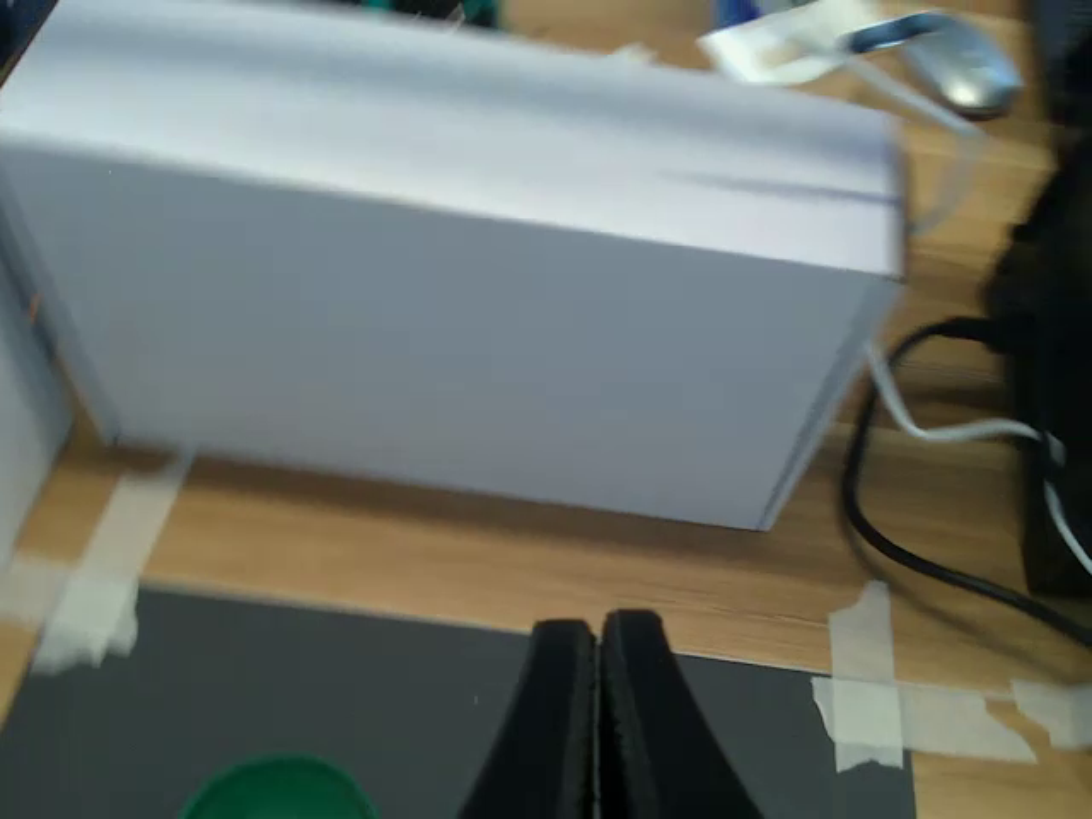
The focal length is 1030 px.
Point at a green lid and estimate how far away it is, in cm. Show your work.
Position in the image: (275, 790)
Endpoints: (203, 787), (360, 787)
Span in the image = 360 − 203 = 157 px
Actual span ≈ 6.3 cm
Distance from the camera = focal length × actual span / span in the image = 1030 × 6.3 / 157 = 41.3 cm
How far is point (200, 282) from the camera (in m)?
0.40
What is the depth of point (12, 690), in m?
0.44
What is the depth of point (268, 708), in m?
0.45
